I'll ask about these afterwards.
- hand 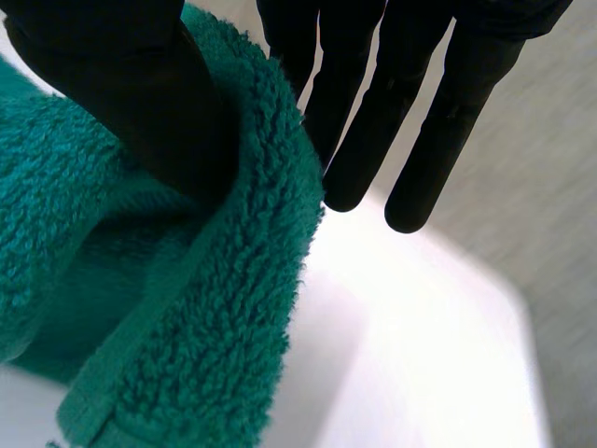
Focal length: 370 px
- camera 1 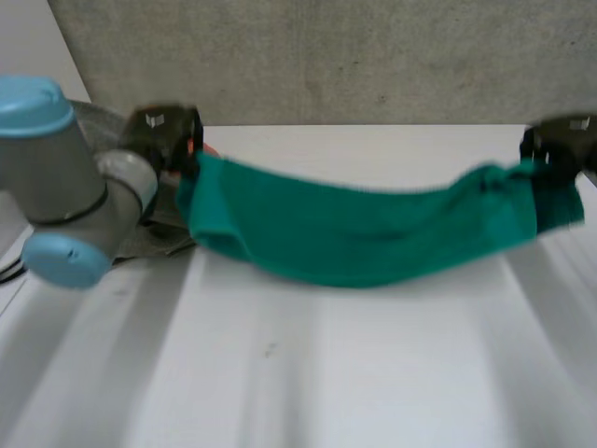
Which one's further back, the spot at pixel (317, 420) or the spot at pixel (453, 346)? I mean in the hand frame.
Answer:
The more distant is the spot at pixel (453, 346).
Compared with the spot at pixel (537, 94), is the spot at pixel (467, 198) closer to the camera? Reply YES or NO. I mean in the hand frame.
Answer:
NO.
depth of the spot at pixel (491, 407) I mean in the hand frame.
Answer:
The camera is 37.1 centimeters from the spot at pixel (491, 407).
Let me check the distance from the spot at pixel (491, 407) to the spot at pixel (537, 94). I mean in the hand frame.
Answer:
About 39.5 centimeters.
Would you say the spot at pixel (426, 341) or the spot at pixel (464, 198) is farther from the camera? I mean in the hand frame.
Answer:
The spot at pixel (464, 198) is deeper.
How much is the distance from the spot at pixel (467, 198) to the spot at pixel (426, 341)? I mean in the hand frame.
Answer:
It comes to 25.8 centimeters.
